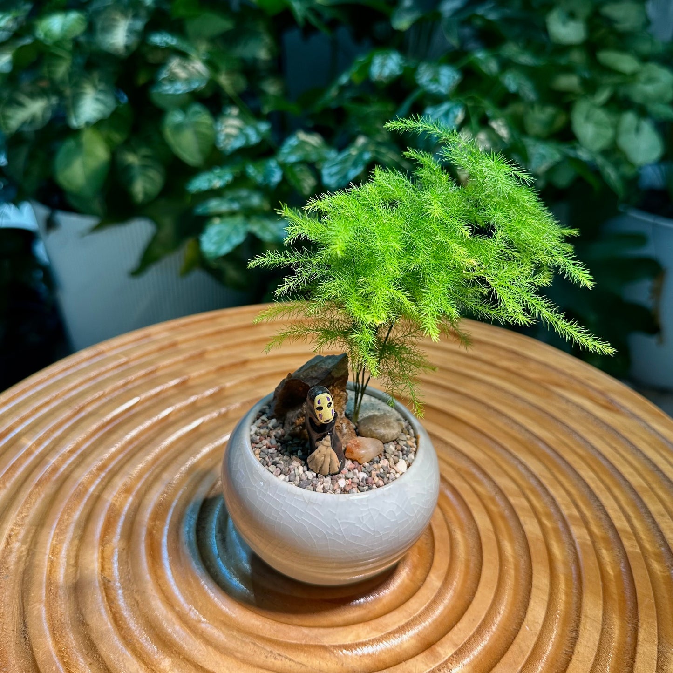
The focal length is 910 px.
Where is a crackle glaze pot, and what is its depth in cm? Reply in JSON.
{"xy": [327, 517], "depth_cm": 45.1}
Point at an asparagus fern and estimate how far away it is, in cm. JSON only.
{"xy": [423, 260], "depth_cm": 44.5}
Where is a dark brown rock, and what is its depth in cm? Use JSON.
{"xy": [302, 385], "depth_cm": 50.0}
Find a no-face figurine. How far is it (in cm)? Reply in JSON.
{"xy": [323, 432], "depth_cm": 46.6}
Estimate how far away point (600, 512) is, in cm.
52.2
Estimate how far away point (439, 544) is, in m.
0.516
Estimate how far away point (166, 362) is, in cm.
62.5
